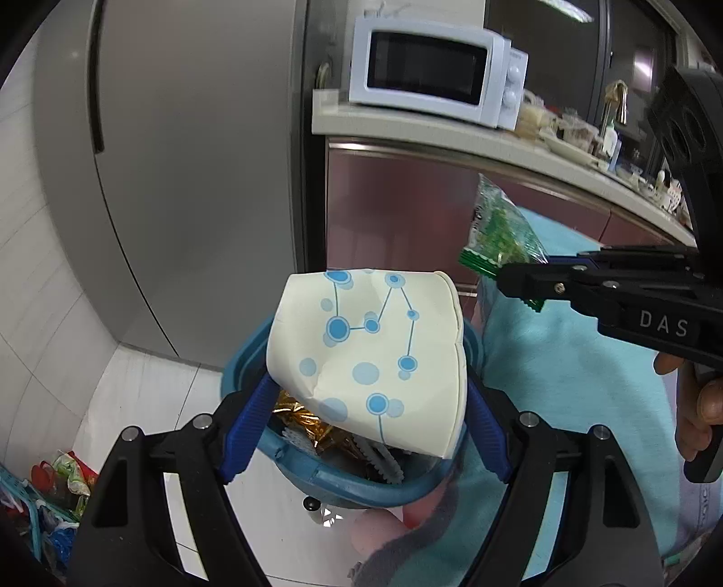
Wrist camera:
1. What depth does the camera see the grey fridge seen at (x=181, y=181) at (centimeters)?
Approx. 42.5 centimeters
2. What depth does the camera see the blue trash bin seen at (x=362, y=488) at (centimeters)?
Approx. 14.5 centimeters
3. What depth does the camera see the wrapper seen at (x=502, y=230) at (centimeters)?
Approx. 13.5 centimeters
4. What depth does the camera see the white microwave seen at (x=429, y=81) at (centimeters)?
Approx. 51.0 centimeters
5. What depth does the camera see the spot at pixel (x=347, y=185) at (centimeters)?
Approx. 52.8 centimeters
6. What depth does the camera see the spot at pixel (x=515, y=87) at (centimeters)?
Approx. 49.6 centimeters
